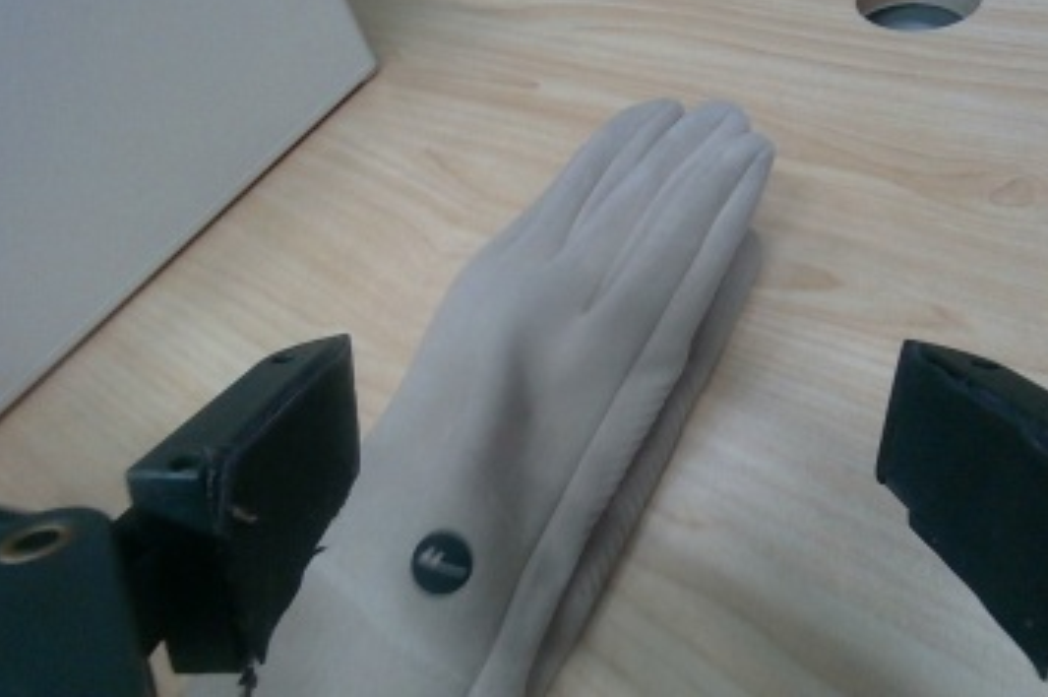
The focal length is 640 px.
I'm curious how wide the small round black button is. approx. 15 mm
